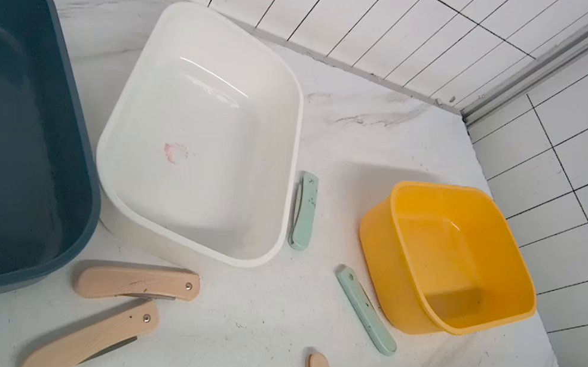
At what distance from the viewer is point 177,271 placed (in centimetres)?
32.2

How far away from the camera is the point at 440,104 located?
2.792 feet

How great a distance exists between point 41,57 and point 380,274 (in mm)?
385

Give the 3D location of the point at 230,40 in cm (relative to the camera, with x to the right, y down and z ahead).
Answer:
(-6.9, -14.1, 42.4)

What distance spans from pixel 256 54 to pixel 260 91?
4.0 centimetres

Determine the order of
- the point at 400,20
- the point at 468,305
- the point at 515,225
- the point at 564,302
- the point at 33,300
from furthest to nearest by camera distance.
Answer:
the point at 515,225 > the point at 564,302 > the point at 400,20 > the point at 468,305 > the point at 33,300

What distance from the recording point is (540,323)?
0.673 metres

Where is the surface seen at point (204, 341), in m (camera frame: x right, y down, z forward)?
(-0.075, 0.122, 0.322)

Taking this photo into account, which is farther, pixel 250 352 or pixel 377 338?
pixel 377 338

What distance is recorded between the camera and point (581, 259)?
733mm

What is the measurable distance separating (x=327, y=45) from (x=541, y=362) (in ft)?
1.764

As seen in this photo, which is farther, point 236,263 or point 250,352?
point 250,352

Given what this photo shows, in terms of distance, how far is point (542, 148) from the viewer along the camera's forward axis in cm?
80.4

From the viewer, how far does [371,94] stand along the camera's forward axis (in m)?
0.660

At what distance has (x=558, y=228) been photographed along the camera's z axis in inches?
30.10

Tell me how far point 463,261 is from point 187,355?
43.7 centimetres

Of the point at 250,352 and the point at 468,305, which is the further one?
the point at 468,305

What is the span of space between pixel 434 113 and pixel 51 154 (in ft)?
2.116

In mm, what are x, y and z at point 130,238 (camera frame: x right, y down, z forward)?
(-127, 41, 297)

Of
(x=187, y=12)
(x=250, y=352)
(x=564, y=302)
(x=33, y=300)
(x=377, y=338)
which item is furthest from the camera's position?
(x=564, y=302)

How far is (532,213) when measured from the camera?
31.53 inches

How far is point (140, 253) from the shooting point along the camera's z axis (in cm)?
31.6

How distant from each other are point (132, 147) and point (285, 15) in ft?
1.079
